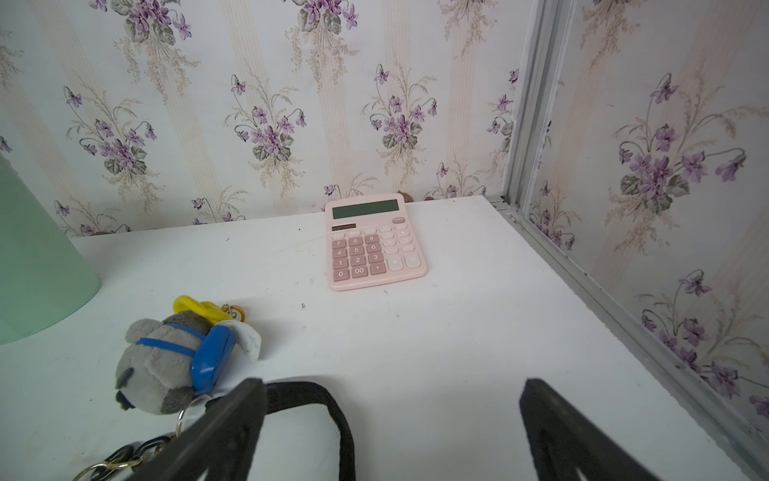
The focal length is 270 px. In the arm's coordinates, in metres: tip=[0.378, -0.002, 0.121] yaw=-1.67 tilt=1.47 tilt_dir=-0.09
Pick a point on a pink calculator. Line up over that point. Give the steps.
Pink calculator: pixel (374, 241)
Going straight down, the gripper lands: below the image
Offset right in the image ~ -0.024 m
Offset up in the image ~ 0.243 m
Image right, in the arm's axes = (cos(yaw), sin(yaw)) = (cos(-1.67), sin(-1.67)) = (-0.099, -0.995)
Image up, in the arm's axes = (-sin(yaw), cos(yaw)) = (0.995, -0.099)
Move = offset right * image right + offset up * image up = -0.024 * (-0.099, -0.995) + 0.243 * (0.995, -0.099) = (0.244, 0.000) m
Goal = tip + move = (0.378, -0.002) + (0.244, 0.000) = (0.622, -0.002) m
Distance to move = sqrt(0.244**2 + 0.000**2) = 0.244 m
Already lined up (within 0.02 m)? 0.244 >= 0.02, so no
